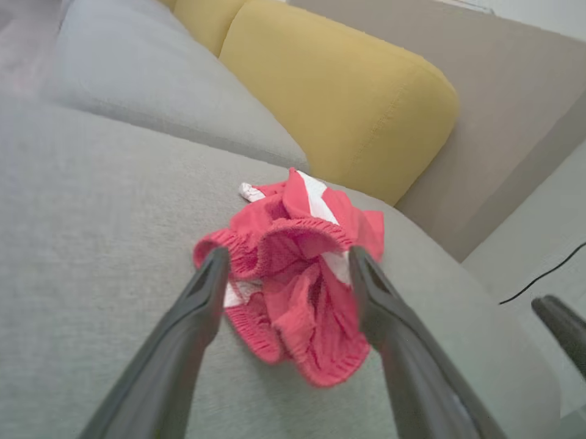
Input: How far does the camera sit from the surface at (x=381, y=119)? Give it in m. Use a full sentence.
Output: The z-distance from the camera to the surface at (x=381, y=119) is 0.734 m.
Input: Is the surface at (x=191, y=237) in front of the surface at (x=82, y=280), as seen from the camera? (Y/N)
Output: N.
Input: I'd like the distance from the camera to the surface at (x=253, y=49). Give it in m. Use a full sentence.
Output: From the lens, the surface at (x=253, y=49) is about 1.232 m away.
Input: From this vantage point, how far off is the surface at (x=52, y=160)? Give it in m. Use a full sentence.
Output: The distance between the lens and the surface at (x=52, y=160) is 0.224 m.
